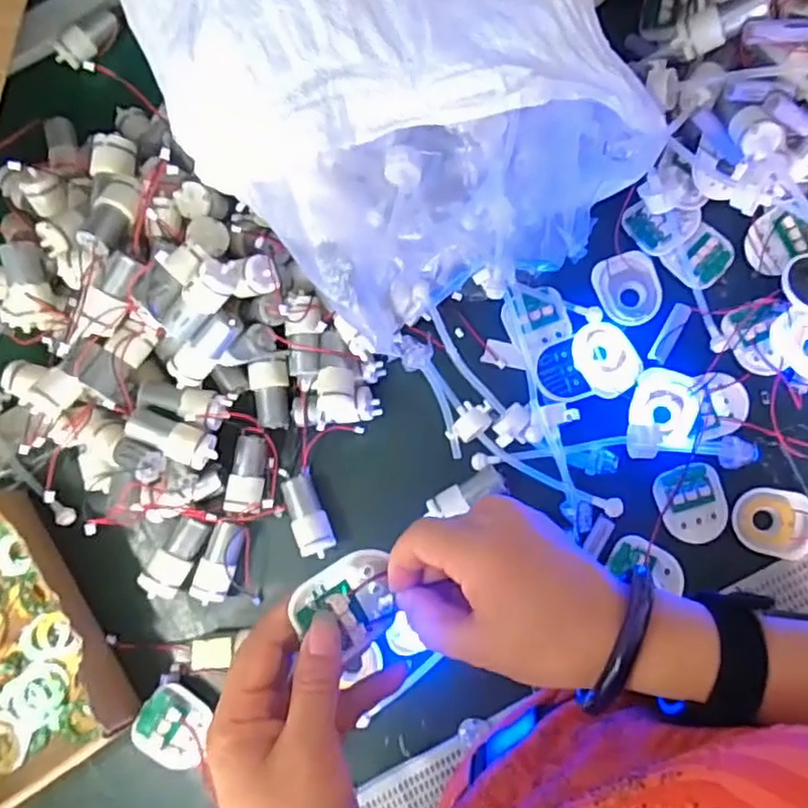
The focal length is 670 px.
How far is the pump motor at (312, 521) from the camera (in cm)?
52.7
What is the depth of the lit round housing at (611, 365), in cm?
52.6
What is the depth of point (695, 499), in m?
0.509
